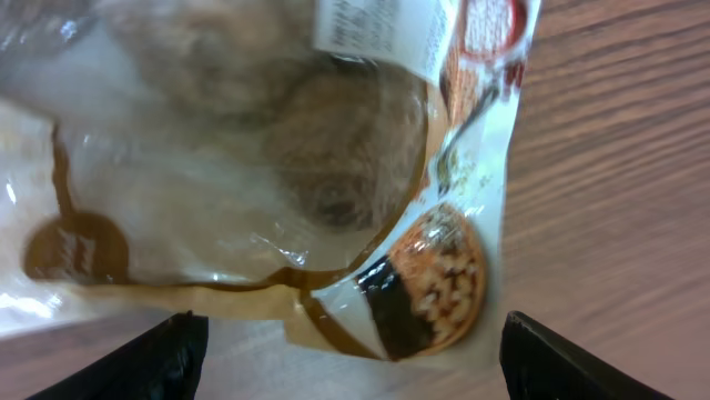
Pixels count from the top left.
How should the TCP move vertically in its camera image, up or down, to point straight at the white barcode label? up
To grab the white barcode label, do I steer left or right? right
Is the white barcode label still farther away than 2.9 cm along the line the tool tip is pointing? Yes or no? yes
